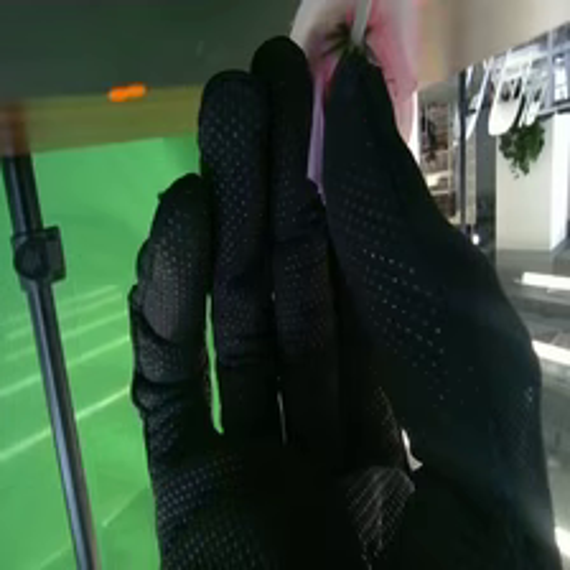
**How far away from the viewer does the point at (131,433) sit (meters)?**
Approximately 1.069m.

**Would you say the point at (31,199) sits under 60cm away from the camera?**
Yes.

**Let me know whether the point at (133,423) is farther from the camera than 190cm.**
No.

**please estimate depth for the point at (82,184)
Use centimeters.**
94.6cm from the camera.

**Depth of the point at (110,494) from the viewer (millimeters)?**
Roughly 1036mm from the viewpoint.

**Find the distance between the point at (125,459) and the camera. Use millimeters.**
Estimated at 1062mm.

